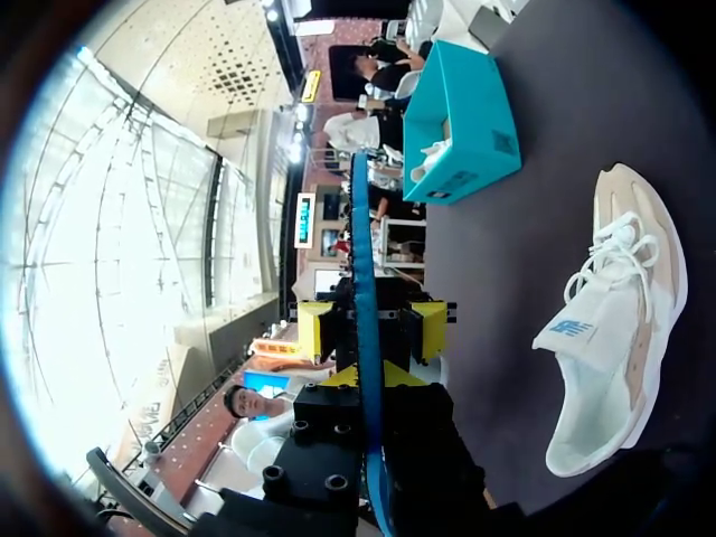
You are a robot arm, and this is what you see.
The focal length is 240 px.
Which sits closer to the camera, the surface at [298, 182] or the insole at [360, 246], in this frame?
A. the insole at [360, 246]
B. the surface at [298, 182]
A
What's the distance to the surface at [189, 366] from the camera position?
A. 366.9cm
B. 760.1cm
A
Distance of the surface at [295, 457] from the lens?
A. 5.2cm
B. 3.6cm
A
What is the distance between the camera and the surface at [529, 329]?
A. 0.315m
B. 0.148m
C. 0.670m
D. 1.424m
A
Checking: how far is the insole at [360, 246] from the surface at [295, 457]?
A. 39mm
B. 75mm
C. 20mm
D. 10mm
B
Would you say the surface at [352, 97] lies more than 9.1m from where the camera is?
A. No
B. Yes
A
